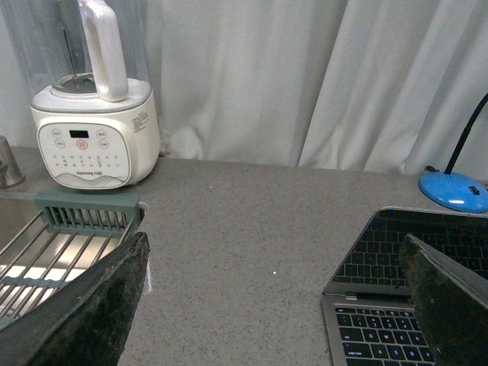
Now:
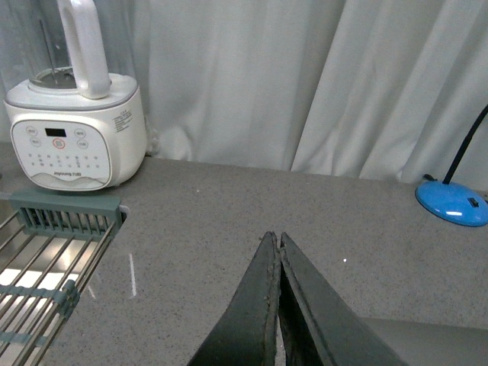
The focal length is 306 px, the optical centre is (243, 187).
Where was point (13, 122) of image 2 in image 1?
[39, 125]
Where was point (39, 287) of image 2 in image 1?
[67, 280]
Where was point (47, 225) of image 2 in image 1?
[69, 223]
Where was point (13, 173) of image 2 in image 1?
[35, 175]
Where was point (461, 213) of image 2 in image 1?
[463, 201]
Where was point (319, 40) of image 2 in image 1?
[323, 41]
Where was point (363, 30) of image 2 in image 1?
[364, 30]
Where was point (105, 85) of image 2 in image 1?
[124, 88]
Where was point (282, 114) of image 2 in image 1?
[289, 112]
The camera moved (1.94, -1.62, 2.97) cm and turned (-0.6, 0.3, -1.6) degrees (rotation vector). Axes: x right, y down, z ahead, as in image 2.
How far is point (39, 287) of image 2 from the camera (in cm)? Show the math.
Match in image 1: (67, 280)
Lens distortion: small
With the camera's turn undone = (67, 280) rotated by (0.6, -0.3, 1.6) degrees = (63, 272)
Disparity in x = 63 - 39 = 24 px
Pixels from centre = 63 - 243 = -180 px
Depth = (focal length * move right - pixels from centre * move ahead) / disparity = (306 * 1.94 - (-180) * 2.97) / 24 = (593.64 - (-534.6)) / 24 = 1128.24 / 24 = 47.0 cm
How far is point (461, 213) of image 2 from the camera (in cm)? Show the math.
Match in image 1: (463, 201)
Lens distortion: small
With the camera's turn undone = (463, 201) rotated by (0.6, -0.3, 1.6) degrees = (460, 204)
Disparity in y = 204 - 213 = -9 px, too small to triangulate
Depth ~ 57.5 cm
